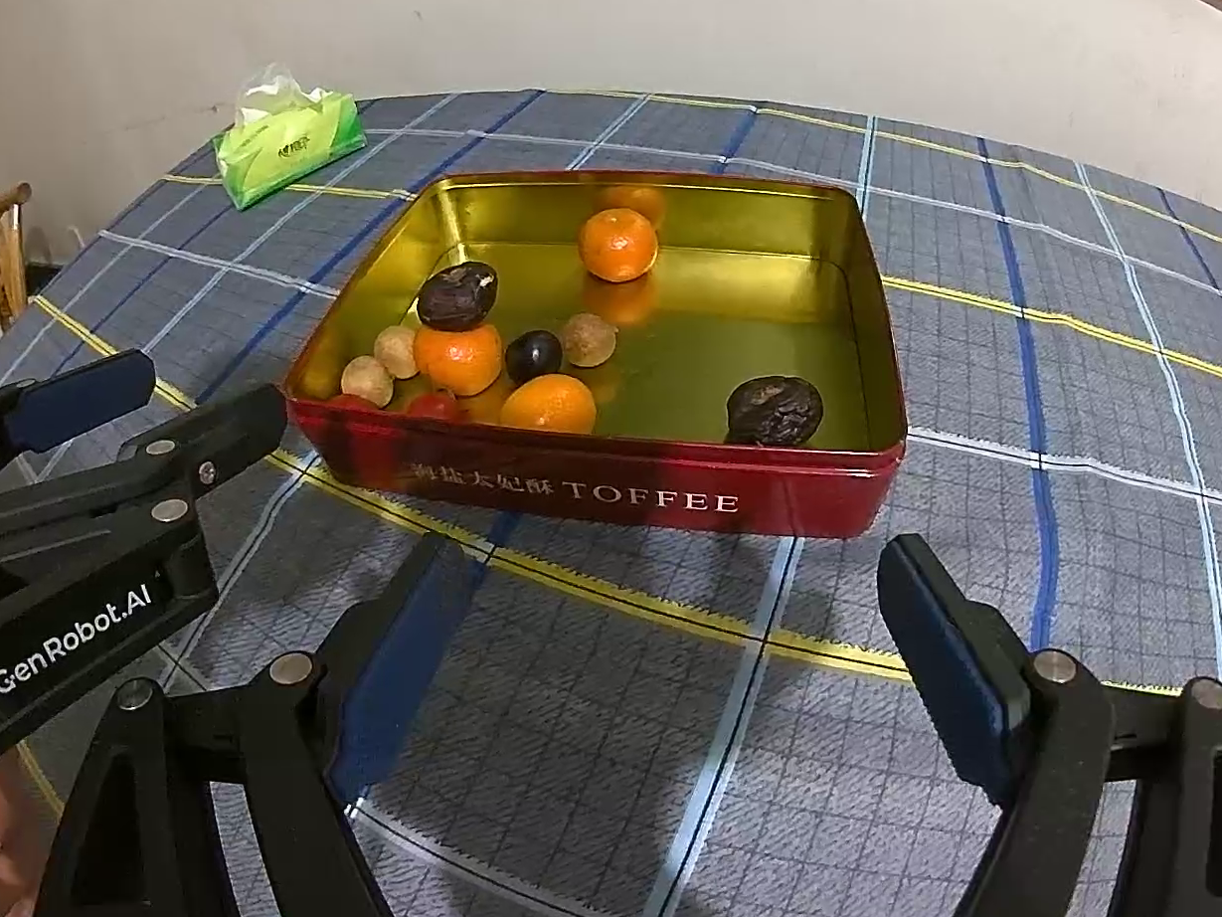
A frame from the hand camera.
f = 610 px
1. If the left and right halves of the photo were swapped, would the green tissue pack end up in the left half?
no
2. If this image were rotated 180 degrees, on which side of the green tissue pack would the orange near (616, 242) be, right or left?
left
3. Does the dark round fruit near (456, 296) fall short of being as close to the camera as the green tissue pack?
no
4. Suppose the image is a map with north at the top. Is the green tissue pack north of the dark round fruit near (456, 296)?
yes
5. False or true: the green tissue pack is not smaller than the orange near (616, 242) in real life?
true
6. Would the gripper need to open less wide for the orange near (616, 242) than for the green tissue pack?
yes
